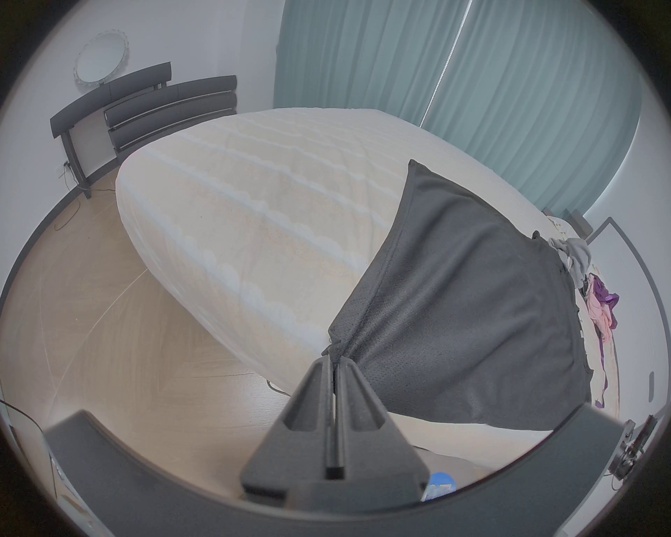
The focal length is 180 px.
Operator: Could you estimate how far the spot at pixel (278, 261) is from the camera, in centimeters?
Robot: 15.0 centimeters.
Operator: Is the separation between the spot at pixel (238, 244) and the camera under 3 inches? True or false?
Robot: False.
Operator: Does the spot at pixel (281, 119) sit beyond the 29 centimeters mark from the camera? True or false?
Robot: True.
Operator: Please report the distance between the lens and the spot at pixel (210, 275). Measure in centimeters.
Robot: 13.9 centimeters.
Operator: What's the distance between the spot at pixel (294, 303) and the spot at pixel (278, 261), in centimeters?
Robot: 4.0 centimeters.
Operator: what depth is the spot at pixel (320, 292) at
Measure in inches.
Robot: 5.6 inches.
